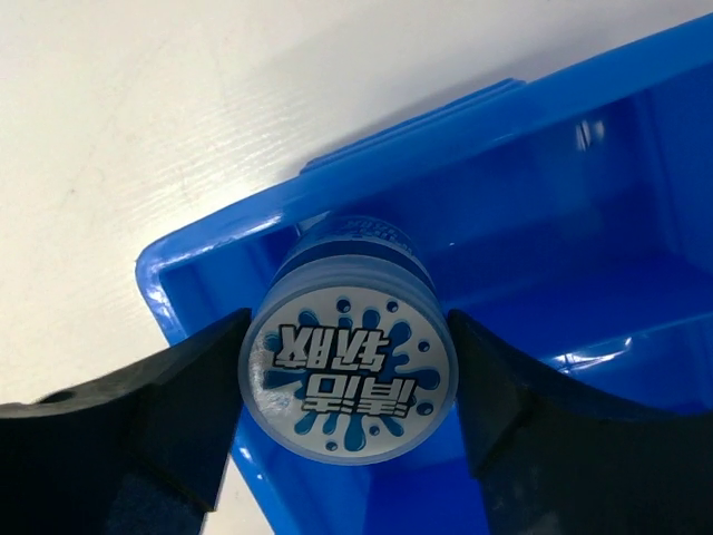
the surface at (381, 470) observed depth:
9.9 in
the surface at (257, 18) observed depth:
7.7 in
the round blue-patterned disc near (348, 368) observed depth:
4.9 in
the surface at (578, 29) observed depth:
7.1 in
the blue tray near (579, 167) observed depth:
7.6 in
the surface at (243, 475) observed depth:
6.4 in
